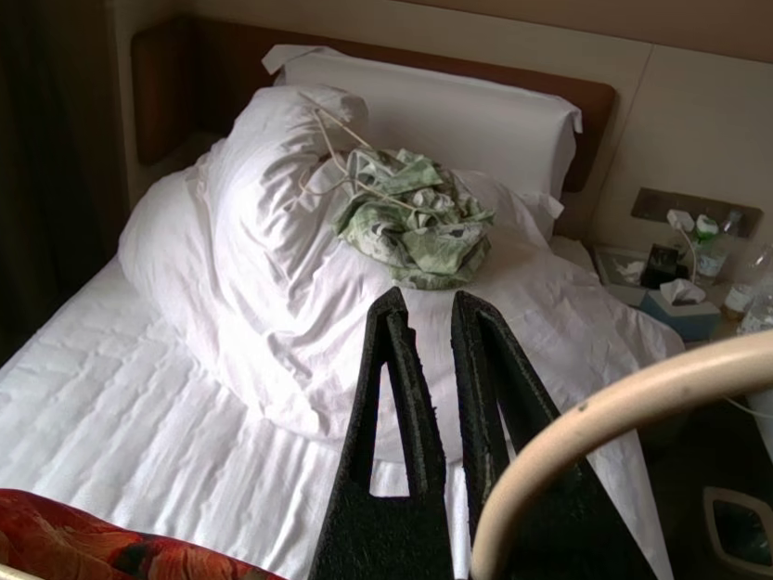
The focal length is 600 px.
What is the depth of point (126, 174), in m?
1.464
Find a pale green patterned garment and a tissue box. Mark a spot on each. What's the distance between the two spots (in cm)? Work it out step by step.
Pale green patterned garment: at (428, 241), depth ≈ 94.8 cm
Tissue box: at (691, 318), depth ≈ 150.3 cm
Offset in the image plane ≈ 70.5 cm
Depth offset = 150.3 - 94.8 = 55.5 cm
Distance = √(offset in the image plane² + depth offset²) = √(70.5² + 55.5²) = 89.7 cm
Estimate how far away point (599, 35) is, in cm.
142.0
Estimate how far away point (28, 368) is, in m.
1.073
